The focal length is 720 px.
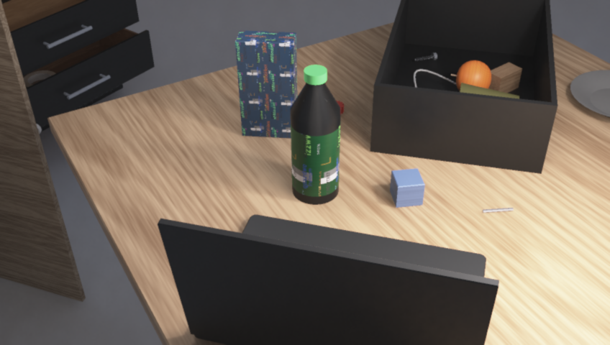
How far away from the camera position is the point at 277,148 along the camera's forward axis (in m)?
1.133

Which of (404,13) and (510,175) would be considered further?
(404,13)

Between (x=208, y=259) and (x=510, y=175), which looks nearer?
(x=208, y=259)

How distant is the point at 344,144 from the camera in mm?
1139

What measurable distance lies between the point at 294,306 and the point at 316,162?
0.293m

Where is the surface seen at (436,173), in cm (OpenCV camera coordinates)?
(19.8, 0.2, 107.7)

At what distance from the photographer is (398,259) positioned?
3.001 ft

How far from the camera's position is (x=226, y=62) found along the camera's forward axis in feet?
9.332

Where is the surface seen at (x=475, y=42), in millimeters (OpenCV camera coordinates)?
(326, -249, 1372)

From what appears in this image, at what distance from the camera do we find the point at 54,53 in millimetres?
2159

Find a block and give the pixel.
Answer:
[407,187]

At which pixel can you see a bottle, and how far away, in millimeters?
(315, 140), 954 millimeters

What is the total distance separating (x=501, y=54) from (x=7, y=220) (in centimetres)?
121.1

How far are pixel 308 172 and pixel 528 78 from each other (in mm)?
530

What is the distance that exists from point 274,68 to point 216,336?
437 millimetres

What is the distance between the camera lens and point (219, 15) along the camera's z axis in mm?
3193

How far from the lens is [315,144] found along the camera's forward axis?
957 millimetres

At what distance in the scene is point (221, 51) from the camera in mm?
2922

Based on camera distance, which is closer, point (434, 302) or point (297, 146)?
point (434, 302)
